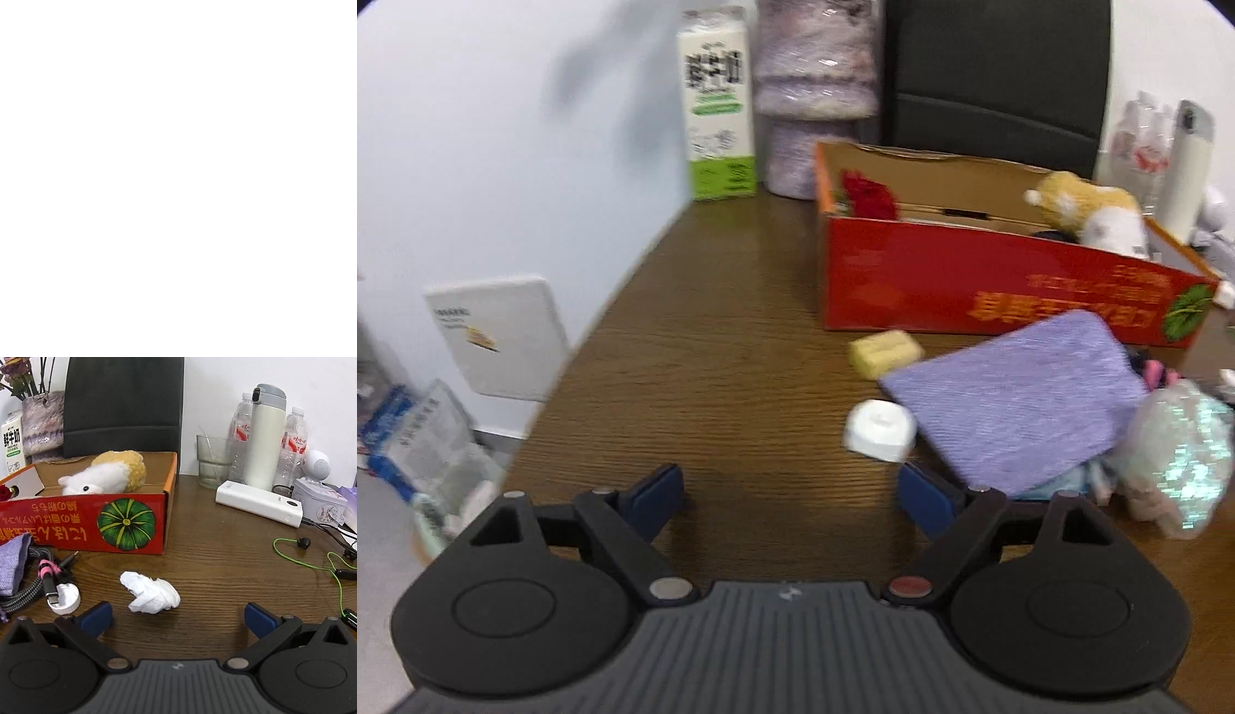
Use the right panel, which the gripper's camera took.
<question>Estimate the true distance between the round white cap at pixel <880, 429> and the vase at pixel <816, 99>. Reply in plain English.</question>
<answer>Best guess: 33.4 centimeters.</answer>
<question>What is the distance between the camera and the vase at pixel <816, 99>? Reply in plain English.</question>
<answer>Roughly 33.9 centimeters from the viewpoint.</answer>
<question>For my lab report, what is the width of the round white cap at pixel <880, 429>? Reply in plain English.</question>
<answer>Looks like 3.1 centimeters.</answer>
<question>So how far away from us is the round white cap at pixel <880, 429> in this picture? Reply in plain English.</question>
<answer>I'd say 17.0 centimeters.</answer>
